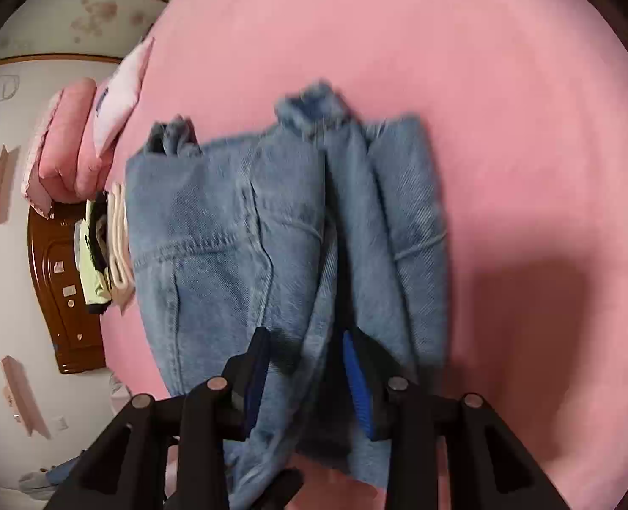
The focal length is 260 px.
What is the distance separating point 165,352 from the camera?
0.446ft

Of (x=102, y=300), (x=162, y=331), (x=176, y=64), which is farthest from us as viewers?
(x=102, y=300)

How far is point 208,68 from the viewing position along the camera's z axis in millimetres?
227

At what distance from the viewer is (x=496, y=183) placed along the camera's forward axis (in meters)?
0.081

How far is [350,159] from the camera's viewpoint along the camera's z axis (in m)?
0.113

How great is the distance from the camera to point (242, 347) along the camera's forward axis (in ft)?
0.418

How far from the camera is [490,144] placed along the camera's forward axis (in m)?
0.081

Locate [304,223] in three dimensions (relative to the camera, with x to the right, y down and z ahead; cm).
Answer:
(-0.4, -1.3, 11.0)

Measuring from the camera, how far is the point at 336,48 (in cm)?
12.1

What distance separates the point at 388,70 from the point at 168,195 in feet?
0.501

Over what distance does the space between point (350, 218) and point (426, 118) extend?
5.9 cm

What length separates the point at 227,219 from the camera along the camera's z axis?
13.3 cm

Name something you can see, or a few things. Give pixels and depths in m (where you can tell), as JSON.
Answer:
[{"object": "brown wooden headboard", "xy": [60, 306]}, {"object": "denim garment", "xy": [229, 238], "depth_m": 0.132}, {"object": "pink pillow", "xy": [69, 145]}]

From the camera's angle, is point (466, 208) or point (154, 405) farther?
point (466, 208)

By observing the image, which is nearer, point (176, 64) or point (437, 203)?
point (437, 203)

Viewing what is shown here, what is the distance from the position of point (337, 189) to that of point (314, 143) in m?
0.027

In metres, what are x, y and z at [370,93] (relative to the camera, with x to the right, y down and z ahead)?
(0.029, -0.083, 0.113)

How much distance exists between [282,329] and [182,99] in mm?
340
